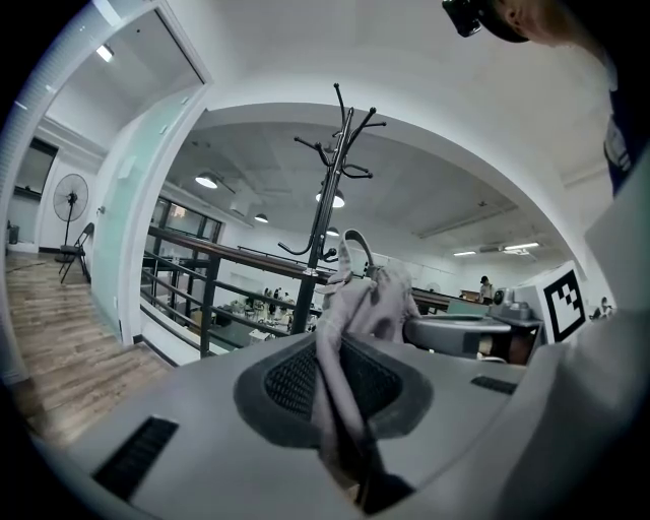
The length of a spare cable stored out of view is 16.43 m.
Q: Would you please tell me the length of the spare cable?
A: The spare cable is 16.43 m long.
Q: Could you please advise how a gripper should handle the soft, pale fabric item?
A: Pinch a fold and lift gently
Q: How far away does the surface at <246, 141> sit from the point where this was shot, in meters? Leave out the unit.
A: 2.55
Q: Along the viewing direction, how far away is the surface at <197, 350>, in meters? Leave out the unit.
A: 0.85
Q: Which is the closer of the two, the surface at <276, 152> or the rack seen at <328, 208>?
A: rack seen at <328, 208>
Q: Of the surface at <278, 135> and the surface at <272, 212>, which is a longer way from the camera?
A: surface at <272, 212>
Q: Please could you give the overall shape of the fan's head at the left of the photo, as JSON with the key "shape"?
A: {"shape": "round"}
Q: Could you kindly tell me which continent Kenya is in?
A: Kenya is in Africa.
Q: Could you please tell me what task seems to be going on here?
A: Handling a soft fabric item
